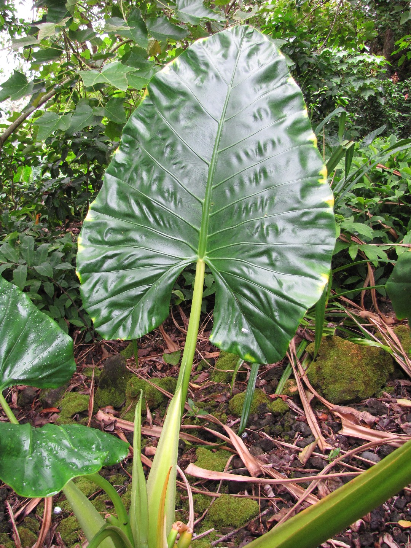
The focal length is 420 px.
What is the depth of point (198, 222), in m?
0.95
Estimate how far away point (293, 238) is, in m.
0.84
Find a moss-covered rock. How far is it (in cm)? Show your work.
Position in the image: (348, 370)
Opposite edges: (308, 368), (392, 371)
Size in pixels = sqrt((392 - 308)^2 + (371 - 368)^2) = 84 px
Actual size ≈ 23.0 cm
Depth = focal length * actual size / size in pixels = 420 * 23.0 / 84 = 115.0 cm
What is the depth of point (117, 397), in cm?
125.5
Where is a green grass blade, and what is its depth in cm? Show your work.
Position in the image: (249, 397)
Opposite edges: (239, 434), (256, 363)
Size in pixels = sqrt((256 - 239)^2 + (434 - 363)^2) = 73 px
Actual size ≈ 18.2 cm
Depth = focal length * actual size / size in pixels = 420 * 18.2 / 73 = 104.7 cm
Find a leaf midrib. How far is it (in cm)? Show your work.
Position in the image: (213, 166)
Opposite edges: (198, 256), (242, 33)
Size in pixels = sqrt((242 - 198)^2 + (256 - 33)^2) = 227 px
Actual size ≈ 50.4 cm
Depth = focal length * actual size / size in pixels = 420 * 50.4 / 227 = 93.3 cm
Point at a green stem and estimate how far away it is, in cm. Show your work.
Position in the image: (191, 333)
Opposite edges: (181, 414), (202, 261)
Size in pixels = sqrt((202 - 181)^2 + (414 - 261)^2) = 154 px
Actual size ≈ 31.7 cm
Depth = focal length * actual size / size in pixels = 420 * 31.7 / 154 = 86.5 cm
